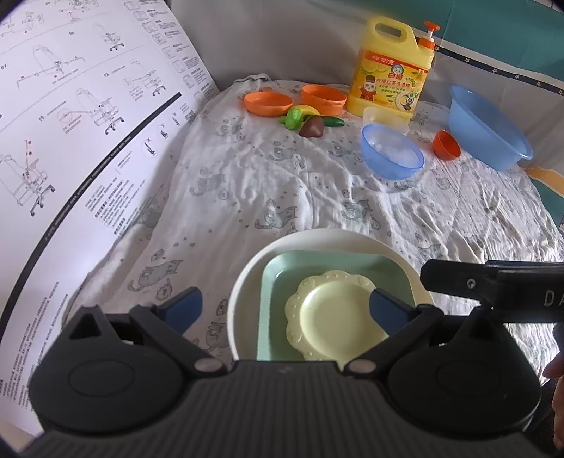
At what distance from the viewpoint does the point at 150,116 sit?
13.85 inches

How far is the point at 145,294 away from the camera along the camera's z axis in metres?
0.217

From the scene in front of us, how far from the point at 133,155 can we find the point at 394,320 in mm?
357

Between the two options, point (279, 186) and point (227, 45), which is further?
point (227, 45)

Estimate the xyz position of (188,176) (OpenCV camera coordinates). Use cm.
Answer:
(-12.5, -6.5, 32.4)

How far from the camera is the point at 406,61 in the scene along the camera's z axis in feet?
1.279

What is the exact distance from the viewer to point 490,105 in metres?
0.511

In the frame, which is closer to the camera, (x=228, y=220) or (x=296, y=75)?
(x=228, y=220)

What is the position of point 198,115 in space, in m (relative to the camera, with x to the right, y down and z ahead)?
(-0.162, -0.209, 0.447)

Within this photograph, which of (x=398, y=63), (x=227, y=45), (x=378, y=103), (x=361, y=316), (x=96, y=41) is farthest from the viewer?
(x=227, y=45)

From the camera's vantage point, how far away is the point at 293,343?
190 millimetres

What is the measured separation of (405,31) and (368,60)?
10.6 cm

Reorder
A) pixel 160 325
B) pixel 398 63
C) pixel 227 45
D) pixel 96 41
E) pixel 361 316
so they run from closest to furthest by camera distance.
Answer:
pixel 160 325 → pixel 361 316 → pixel 96 41 → pixel 398 63 → pixel 227 45

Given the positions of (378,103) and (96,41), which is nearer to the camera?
(96,41)

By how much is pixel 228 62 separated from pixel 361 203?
52.3 cm

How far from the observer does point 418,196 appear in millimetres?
343

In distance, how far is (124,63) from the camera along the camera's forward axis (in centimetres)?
31.3

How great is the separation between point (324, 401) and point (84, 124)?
369 mm

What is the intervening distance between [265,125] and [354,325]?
0.345 m

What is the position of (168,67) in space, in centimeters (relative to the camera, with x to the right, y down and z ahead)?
(-23.0, -31.5, 41.4)

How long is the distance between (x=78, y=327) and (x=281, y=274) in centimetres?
18.3

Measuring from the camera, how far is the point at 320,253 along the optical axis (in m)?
0.247

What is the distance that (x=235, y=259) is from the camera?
253 millimetres
